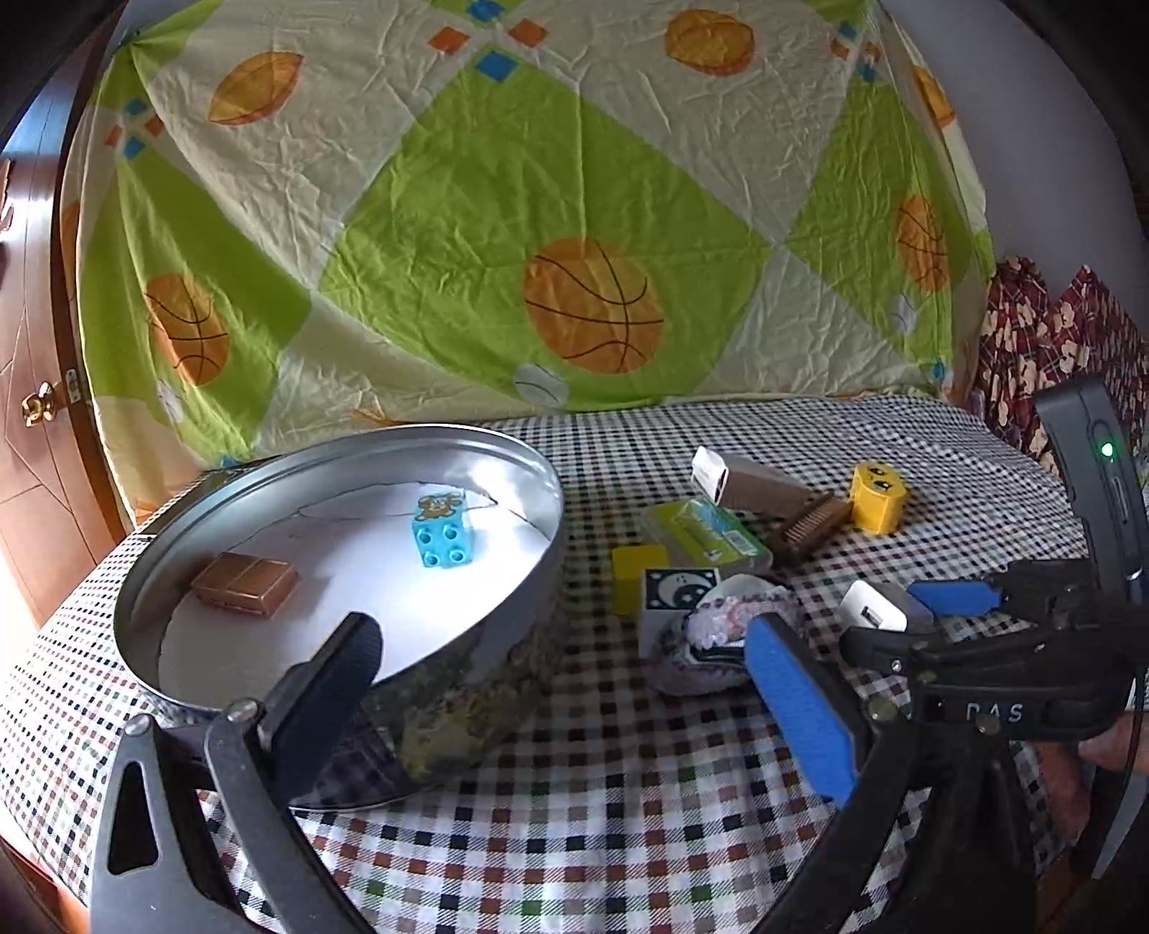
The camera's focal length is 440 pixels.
**Question:** Tell me the distance from the viewpoint to the brown box @ 237,582. (in mm) Write numbers in words.
**Answer:** two hundred seventeen millimetres

**Question:** gripper aperture needed for the light-blue toy block @ 440,530, in mm? Write numbers in words.
**Answer:** thirty-three millimetres

**Question:** What is the distance between the camera and the basketball-print sheet @ 329,218, in mm? Write numbers in words.
**Answer:** three hundred fifty-six millimetres

